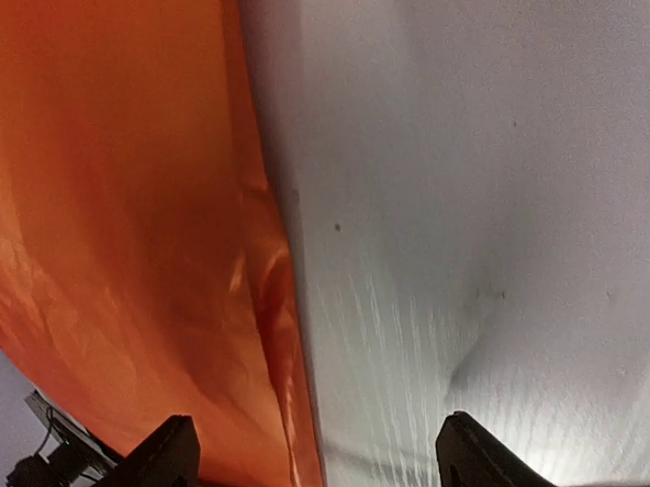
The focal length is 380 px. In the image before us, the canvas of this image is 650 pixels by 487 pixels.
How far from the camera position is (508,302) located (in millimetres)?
81

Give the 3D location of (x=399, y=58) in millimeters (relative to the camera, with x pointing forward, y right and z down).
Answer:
(68, 15, -36)

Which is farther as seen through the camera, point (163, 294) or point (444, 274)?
point (163, 294)

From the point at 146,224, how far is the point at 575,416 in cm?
14.6

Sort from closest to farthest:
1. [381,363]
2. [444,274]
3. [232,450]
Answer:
[444,274] < [381,363] < [232,450]

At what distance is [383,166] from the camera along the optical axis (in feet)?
0.263

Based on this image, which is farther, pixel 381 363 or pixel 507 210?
pixel 381 363

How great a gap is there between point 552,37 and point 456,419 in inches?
3.63

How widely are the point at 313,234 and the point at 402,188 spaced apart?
0.089 feet

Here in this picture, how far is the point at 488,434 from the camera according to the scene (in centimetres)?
7.7

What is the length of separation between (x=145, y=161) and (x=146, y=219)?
0.80 inches

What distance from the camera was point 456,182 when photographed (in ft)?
0.245

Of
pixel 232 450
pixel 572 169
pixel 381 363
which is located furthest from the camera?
pixel 232 450

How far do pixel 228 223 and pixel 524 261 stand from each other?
7.5cm

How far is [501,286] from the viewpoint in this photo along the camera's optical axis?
0.263 feet

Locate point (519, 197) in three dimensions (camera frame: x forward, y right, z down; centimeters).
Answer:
(7.0, 4.0, -0.9)

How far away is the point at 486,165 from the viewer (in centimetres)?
7.0

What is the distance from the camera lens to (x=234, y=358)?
125 mm

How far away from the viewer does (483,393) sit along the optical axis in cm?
9.6

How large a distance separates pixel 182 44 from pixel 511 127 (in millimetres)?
80

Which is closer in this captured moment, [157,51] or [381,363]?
[157,51]

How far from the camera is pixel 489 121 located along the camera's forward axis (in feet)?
0.216

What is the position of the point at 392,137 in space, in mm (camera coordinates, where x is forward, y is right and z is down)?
(76, 14, -22)
